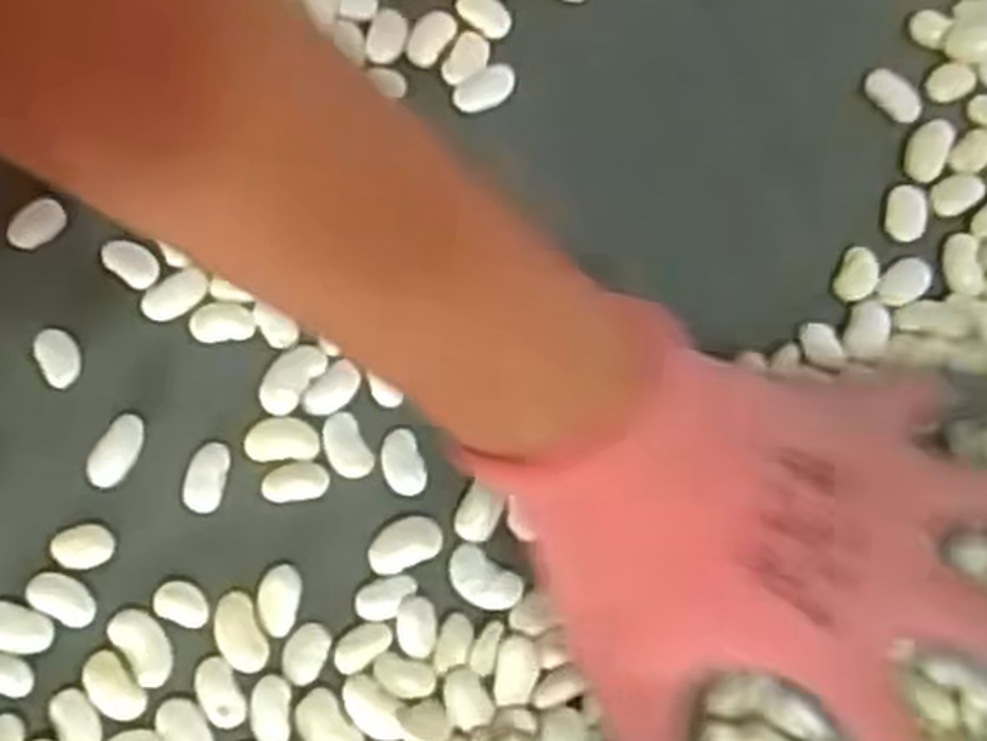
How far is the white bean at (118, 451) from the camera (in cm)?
37.5
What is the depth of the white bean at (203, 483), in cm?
37.2
